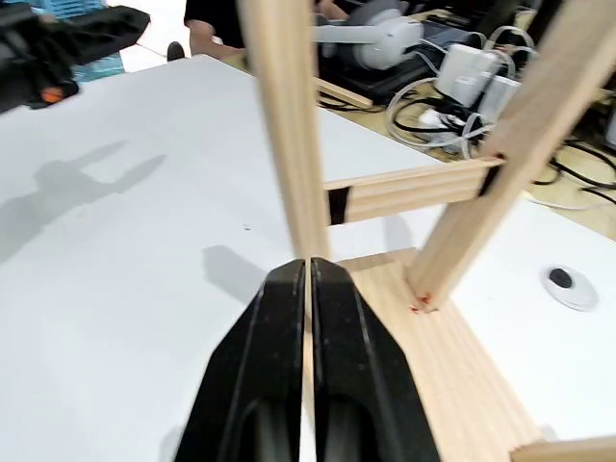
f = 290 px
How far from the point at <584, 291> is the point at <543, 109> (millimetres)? 259 mm.
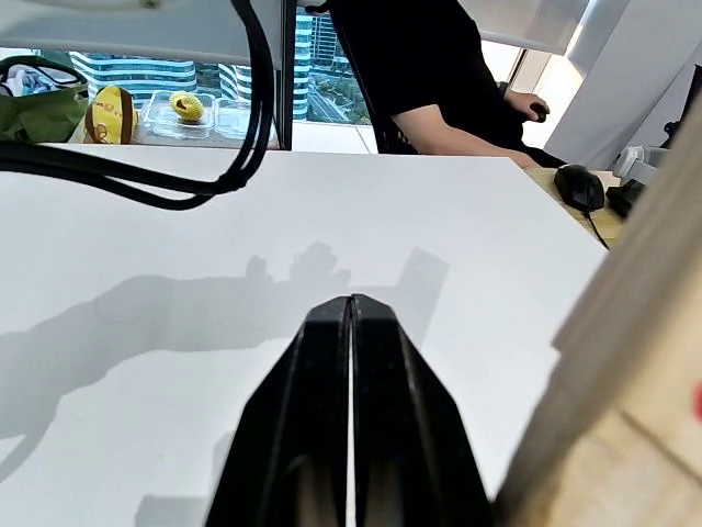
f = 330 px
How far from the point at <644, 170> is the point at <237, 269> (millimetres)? 589 mm.
